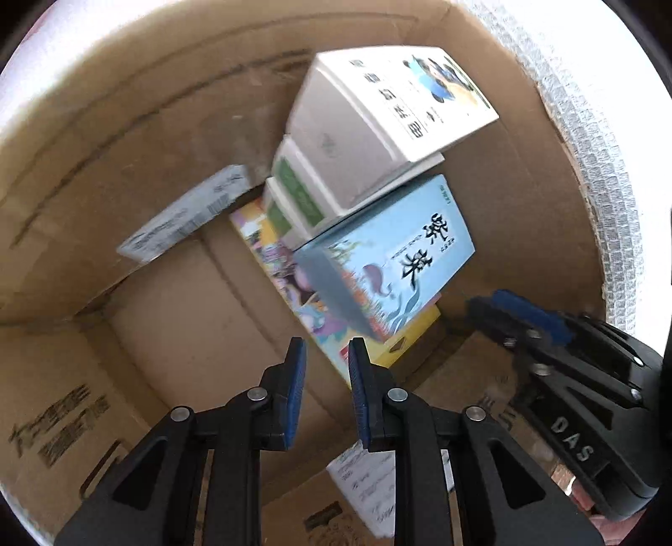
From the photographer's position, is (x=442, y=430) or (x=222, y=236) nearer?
(x=442, y=430)

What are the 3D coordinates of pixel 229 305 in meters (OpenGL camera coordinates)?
(-0.089, -0.021, -0.211)

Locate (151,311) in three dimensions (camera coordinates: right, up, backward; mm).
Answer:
(-162, -27, -190)

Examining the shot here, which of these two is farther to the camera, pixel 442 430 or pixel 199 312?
pixel 199 312

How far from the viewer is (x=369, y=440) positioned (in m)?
0.064

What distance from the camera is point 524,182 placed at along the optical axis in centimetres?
12.2

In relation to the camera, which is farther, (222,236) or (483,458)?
(222,236)

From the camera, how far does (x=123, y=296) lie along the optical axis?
0.181 m

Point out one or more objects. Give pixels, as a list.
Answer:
- white shipping label (185, 219)

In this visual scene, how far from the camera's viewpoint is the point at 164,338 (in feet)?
0.633

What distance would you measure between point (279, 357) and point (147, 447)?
0.170 meters

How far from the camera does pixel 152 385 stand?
18.6 centimetres

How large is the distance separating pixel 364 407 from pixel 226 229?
0.191 meters

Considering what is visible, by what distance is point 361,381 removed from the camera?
8.5cm

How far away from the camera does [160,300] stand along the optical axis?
0.634 ft

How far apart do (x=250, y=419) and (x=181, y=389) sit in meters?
0.180

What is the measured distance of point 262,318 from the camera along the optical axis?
0.717ft

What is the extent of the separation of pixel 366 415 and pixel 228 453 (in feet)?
0.140
